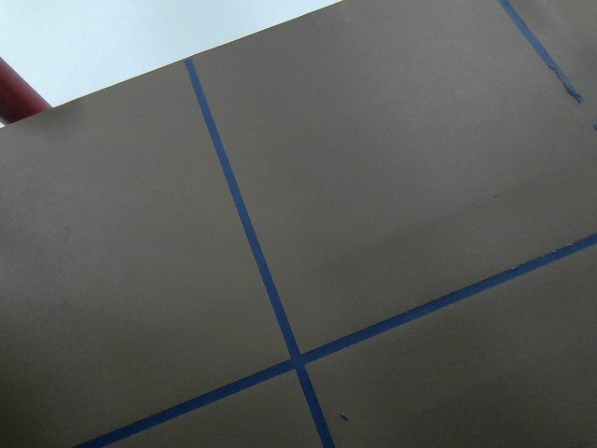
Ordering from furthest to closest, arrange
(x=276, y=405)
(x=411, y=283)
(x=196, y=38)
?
(x=196, y=38) > (x=411, y=283) > (x=276, y=405)

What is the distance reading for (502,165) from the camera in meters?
0.474

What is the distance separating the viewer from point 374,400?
1.332 feet

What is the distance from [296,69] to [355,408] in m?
0.393

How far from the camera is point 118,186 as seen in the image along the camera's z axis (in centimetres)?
50.6

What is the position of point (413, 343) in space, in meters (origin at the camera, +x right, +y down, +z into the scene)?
(0.111, 0.113, 0.420)

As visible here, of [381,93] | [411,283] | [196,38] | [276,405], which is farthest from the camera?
[196,38]

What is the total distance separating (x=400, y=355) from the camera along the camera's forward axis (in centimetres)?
41.7

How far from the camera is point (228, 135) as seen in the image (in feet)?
1.694

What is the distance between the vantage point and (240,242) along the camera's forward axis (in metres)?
0.470

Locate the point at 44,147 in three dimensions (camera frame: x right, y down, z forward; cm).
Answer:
(-31.3, -9.7, 53.2)

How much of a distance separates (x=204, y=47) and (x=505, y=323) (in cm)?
58.1

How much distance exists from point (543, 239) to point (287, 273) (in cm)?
26.4

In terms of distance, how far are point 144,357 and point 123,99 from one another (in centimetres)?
31.9

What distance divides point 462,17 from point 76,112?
50.1 cm

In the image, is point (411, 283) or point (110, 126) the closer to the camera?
point (411, 283)

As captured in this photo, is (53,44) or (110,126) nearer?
(110,126)

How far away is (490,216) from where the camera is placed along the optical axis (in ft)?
1.497

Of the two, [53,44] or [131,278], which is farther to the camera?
[53,44]

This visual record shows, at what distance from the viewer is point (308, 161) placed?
1.628ft

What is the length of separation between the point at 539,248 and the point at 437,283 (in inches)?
4.37

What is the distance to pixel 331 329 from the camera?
43.1 cm

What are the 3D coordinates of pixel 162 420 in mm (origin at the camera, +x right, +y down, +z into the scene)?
(-130, 186, 416)
